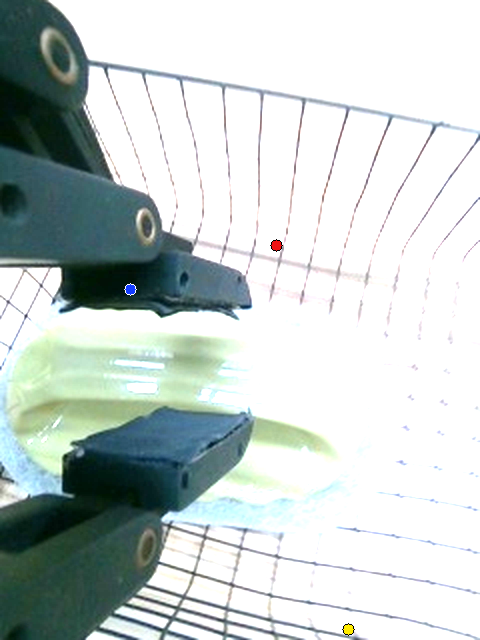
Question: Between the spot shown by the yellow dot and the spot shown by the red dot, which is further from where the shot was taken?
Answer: The spot shown by the red dot.

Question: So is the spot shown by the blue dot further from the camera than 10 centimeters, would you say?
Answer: No.

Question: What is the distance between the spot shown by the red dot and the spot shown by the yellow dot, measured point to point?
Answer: Approx. 15.2 centimeters.

